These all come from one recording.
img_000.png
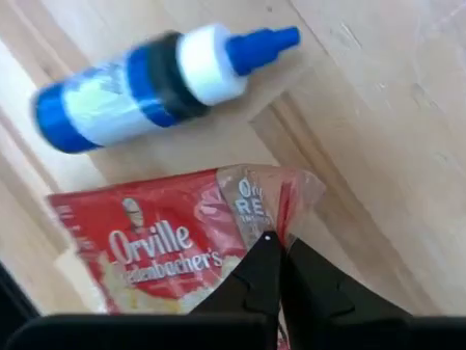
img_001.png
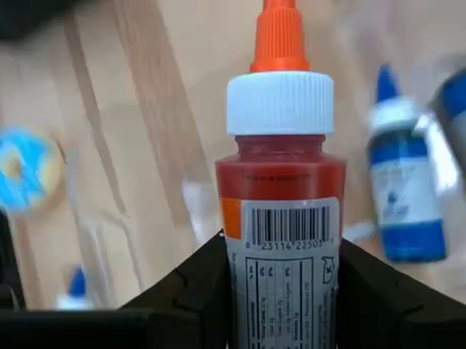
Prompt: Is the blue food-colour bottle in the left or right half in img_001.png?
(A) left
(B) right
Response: B

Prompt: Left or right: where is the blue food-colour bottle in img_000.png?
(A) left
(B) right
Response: A

